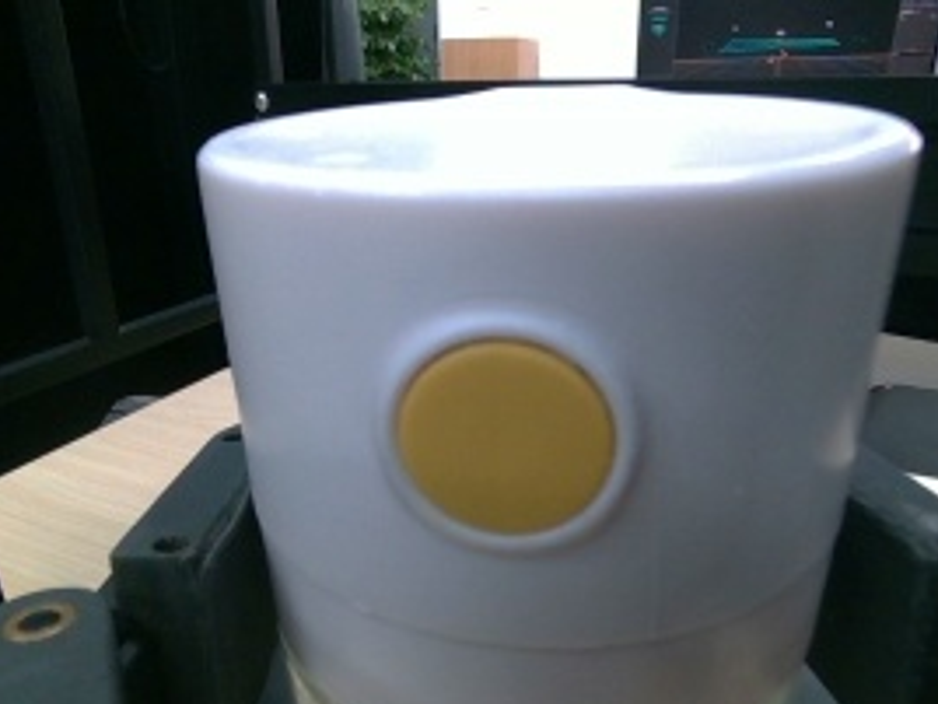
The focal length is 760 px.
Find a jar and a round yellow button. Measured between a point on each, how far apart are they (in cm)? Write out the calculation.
Jar: pixel (558, 422), depth ≈ 5.3 cm
Round yellow button: pixel (505, 436), depth ≈ 5.3 cm
Offset across the image ≈ 0.4 cm
Depth offset = 5.3 - 5.3 = 0.0 cm
Total distance = √(offset across the image² + depth offset²) = √(0.4² + 0.0²) = 0.4 cm
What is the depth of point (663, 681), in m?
0.064
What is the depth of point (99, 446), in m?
0.539
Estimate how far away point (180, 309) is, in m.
0.334
